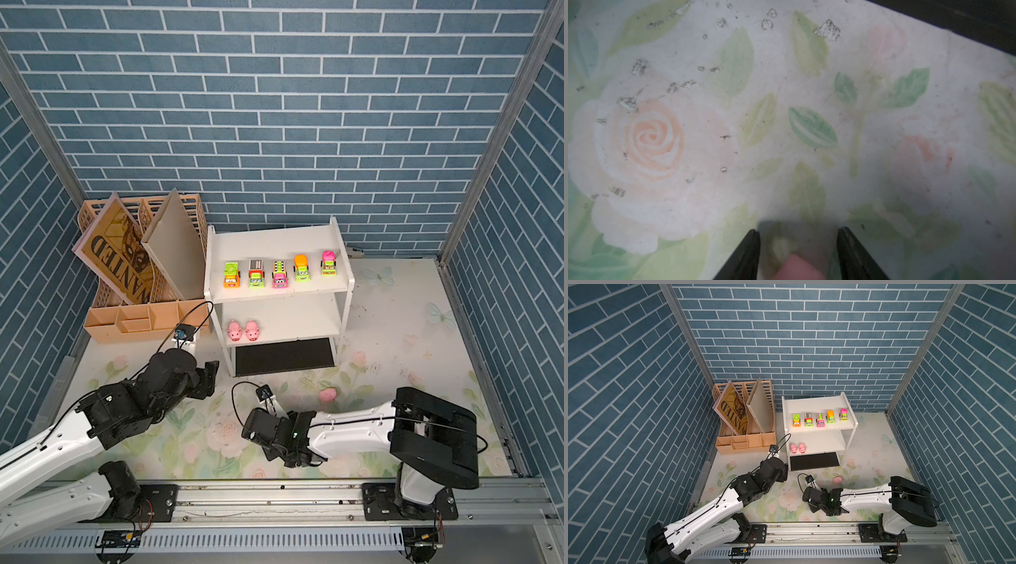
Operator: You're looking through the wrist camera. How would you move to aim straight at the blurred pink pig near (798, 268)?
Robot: Shift 0.002 m to the right and 0.017 m down.
